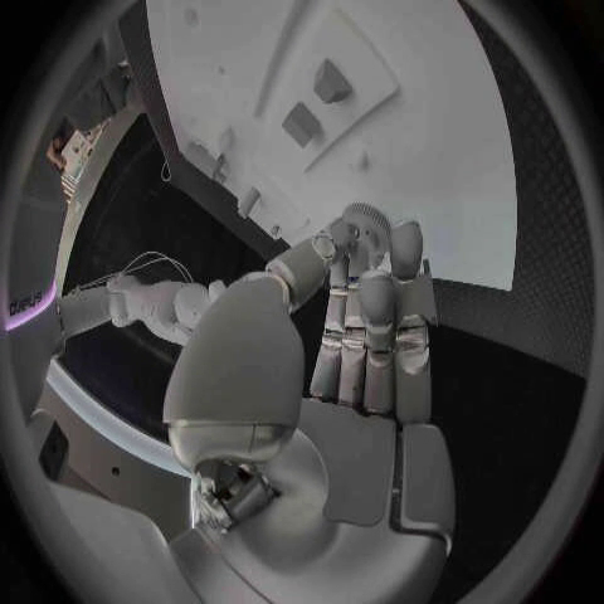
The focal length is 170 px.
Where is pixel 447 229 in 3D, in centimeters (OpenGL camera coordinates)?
(12.4, 5.0, -11.0)

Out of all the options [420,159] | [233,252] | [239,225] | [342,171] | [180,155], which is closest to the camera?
[420,159]

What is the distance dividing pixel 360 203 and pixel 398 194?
4.3cm

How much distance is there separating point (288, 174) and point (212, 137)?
10.7 centimetres

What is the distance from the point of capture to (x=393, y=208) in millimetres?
134

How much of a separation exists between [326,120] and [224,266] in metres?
1.26

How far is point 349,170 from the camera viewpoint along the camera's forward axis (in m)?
0.13

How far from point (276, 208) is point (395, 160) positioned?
18.8 cm

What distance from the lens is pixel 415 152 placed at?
0.267 ft

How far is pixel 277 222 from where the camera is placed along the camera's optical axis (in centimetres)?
28.3

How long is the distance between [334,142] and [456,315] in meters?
0.24

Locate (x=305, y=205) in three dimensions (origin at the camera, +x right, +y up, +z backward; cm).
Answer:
(0.1, 10.2, -21.2)

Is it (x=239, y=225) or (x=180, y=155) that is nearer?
(x=180, y=155)

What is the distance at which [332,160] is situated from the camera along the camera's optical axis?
0.13 meters

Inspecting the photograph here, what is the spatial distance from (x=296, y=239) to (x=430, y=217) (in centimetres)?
23.9

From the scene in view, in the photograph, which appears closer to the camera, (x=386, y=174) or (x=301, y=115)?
(x=301, y=115)

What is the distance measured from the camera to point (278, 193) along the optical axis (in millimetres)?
211

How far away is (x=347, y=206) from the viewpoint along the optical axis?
0.552ft

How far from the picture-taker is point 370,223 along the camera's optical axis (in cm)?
15.3

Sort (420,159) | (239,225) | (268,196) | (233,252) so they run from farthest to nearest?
(233,252) → (239,225) → (268,196) → (420,159)

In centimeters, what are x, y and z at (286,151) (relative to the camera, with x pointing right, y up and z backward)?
(-1.8, 11.9, -14.2)

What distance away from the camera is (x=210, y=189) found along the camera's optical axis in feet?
1.21
